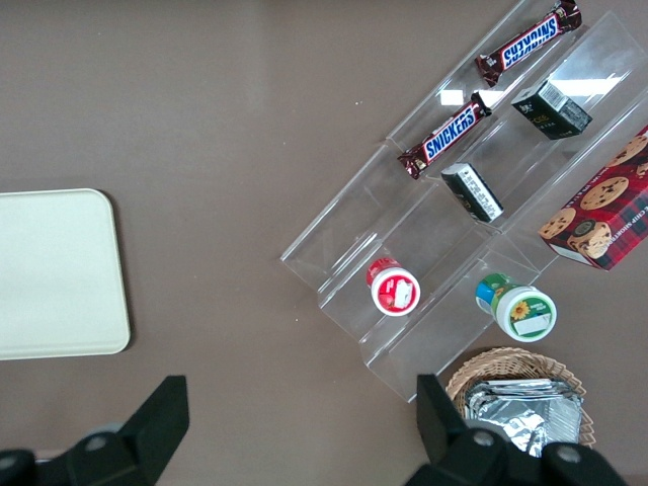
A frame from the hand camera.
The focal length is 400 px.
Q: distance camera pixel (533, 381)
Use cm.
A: 58.5
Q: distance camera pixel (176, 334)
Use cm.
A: 63.6
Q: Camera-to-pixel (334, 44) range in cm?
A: 56.1
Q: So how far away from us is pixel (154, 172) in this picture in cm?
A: 59.7
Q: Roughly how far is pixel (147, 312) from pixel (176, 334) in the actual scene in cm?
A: 5.7
